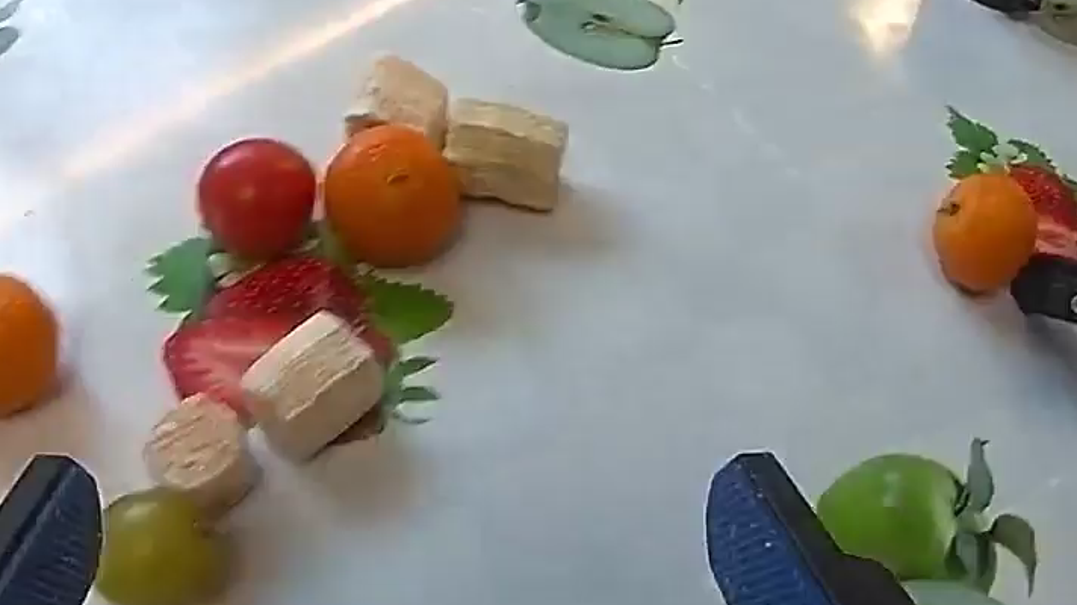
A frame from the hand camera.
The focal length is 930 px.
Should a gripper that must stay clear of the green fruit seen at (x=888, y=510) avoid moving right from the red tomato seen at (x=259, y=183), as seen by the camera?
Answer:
yes
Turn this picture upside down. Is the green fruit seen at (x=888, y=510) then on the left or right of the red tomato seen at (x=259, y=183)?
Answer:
left
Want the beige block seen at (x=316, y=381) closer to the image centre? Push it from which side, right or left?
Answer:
left
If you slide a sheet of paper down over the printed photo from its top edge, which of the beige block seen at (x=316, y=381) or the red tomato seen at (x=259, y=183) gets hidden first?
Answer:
the red tomato
